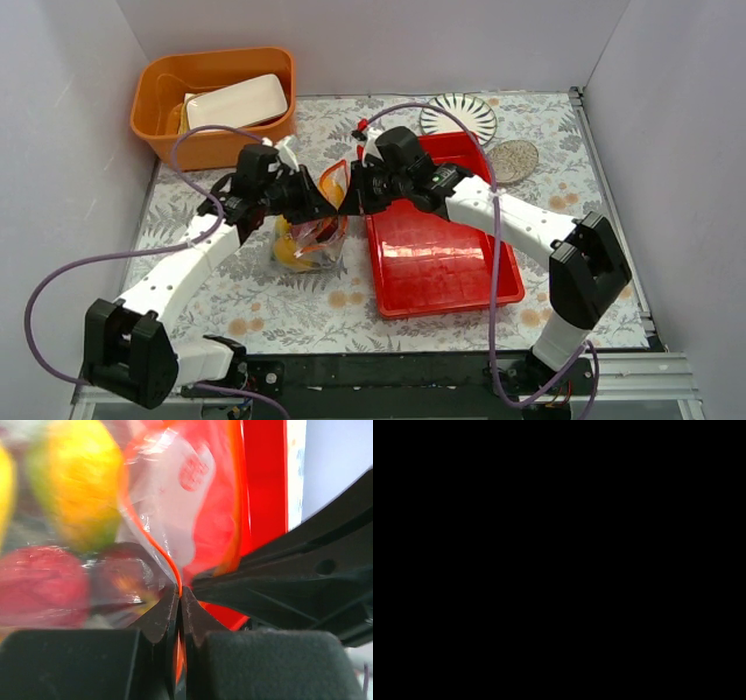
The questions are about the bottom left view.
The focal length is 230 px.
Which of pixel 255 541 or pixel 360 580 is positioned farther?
pixel 255 541

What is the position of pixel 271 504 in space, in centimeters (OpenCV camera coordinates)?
(17.3, -11.1, 44.3)

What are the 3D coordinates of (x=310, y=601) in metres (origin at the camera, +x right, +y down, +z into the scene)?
(0.081, 0.025, 0.143)

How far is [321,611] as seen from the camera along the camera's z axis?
136mm

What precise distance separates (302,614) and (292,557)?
39 millimetres

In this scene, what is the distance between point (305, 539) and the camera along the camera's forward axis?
127mm

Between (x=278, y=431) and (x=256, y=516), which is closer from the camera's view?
(x=278, y=431)

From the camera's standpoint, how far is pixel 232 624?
0.375 m

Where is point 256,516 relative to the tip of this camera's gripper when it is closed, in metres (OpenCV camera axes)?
(0.156, -0.112, 0.322)

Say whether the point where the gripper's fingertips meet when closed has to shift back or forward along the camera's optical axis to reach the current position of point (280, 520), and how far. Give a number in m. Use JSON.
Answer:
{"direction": "forward", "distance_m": 0.295}

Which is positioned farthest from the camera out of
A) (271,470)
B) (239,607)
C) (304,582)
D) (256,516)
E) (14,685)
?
(256,516)

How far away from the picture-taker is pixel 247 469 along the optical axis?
442 millimetres

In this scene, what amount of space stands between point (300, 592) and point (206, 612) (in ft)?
0.254

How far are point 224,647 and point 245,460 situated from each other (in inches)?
18.56

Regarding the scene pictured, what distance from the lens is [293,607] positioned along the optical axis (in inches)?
5.47

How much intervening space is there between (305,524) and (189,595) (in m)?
0.081

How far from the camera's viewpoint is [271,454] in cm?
40.5

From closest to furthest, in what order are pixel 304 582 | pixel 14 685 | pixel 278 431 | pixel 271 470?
pixel 14 685
pixel 304 582
pixel 278 431
pixel 271 470

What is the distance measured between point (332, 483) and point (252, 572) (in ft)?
2.184

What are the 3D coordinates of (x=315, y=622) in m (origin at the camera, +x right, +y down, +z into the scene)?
(0.082, 0.037, 0.139)

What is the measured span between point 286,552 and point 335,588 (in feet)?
0.111

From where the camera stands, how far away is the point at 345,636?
13.2 cm

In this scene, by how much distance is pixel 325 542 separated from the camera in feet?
0.406

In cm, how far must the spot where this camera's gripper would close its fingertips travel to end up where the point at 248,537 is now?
37.9

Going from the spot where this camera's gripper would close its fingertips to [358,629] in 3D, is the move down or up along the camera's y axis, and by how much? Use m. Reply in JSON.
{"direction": "down", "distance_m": 0.018}

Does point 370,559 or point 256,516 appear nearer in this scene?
point 370,559

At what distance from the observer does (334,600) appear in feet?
0.421
